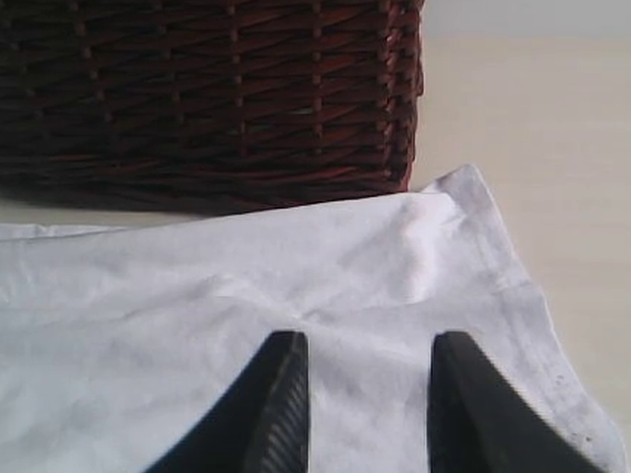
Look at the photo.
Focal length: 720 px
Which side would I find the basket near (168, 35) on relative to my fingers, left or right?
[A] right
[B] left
B
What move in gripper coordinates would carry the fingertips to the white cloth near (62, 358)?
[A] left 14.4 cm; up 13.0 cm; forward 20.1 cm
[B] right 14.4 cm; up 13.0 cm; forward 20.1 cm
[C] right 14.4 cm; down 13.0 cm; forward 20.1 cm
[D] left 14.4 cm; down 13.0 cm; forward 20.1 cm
D
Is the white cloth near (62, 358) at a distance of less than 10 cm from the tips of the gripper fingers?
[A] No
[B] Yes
A
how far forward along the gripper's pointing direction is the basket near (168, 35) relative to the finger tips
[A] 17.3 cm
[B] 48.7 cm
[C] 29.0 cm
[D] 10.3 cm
C
